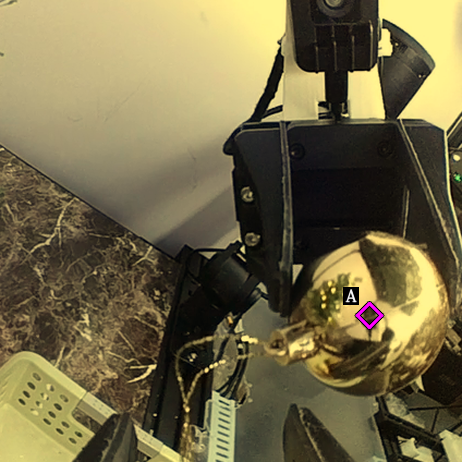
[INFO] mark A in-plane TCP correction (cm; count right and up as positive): [+4, +3]
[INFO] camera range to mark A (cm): 8
